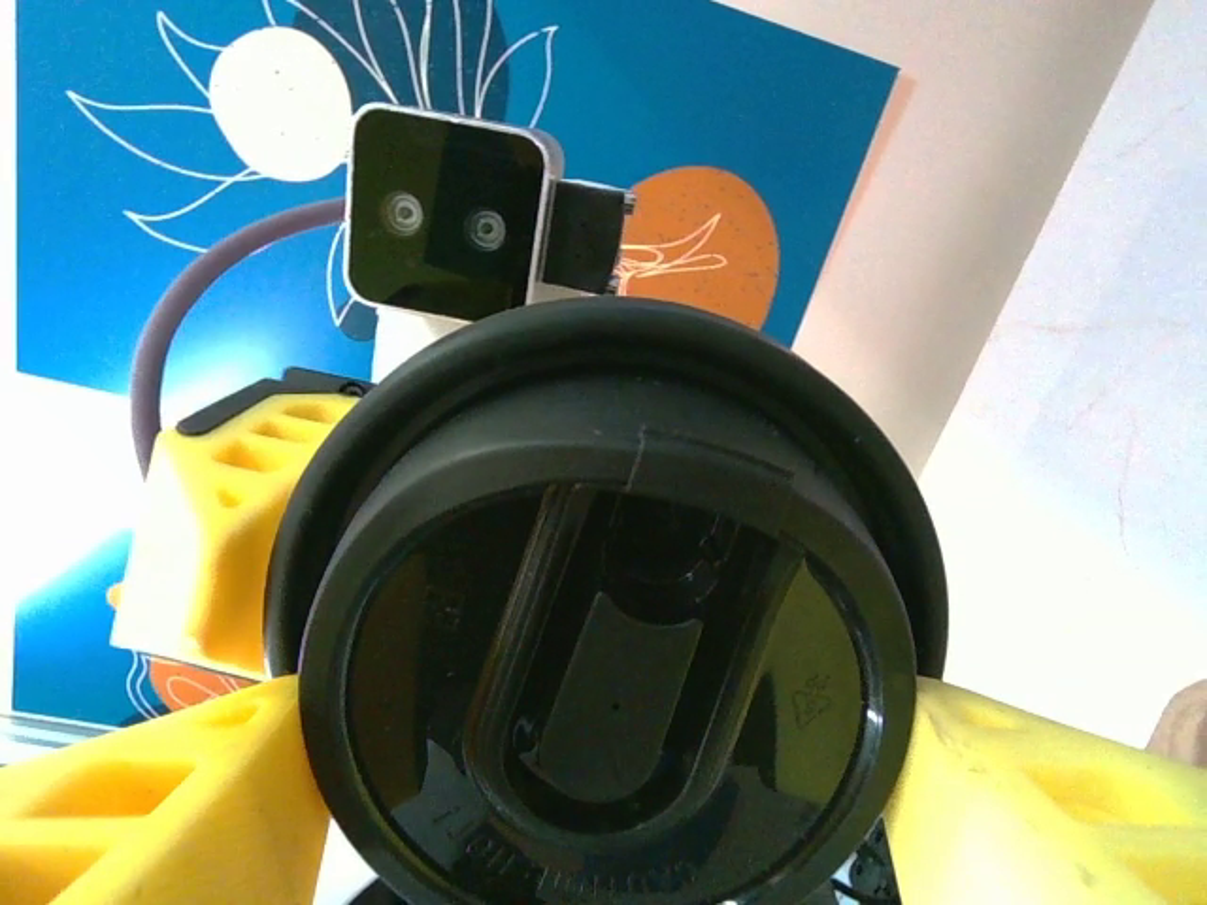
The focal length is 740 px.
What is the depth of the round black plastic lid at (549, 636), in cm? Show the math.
Physical span ≈ 6.6 cm
Endpoints: (306, 636), (909, 636)
Span in pixels = 909 - 306 = 603 px
Distance from the camera = focal length * physical span / span in pixels = 740 * 6.6 / 603 = 8.1 cm
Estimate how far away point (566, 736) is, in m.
0.09
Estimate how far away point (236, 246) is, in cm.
22.8
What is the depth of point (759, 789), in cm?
8.8
